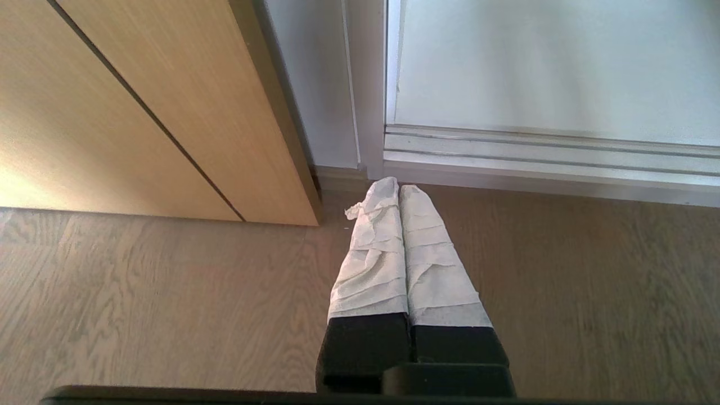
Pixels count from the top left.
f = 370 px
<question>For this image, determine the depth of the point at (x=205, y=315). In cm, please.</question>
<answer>65.2 centimeters</answer>
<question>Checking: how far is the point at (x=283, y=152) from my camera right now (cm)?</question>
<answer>46.9 centimeters</answer>
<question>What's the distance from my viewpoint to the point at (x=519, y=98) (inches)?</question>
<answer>30.1 inches</answer>
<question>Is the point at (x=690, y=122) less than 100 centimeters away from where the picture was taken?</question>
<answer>yep</answer>
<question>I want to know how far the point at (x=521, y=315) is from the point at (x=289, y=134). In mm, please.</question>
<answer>510 millimeters</answer>
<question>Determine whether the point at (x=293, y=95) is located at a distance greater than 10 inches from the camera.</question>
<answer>yep</answer>
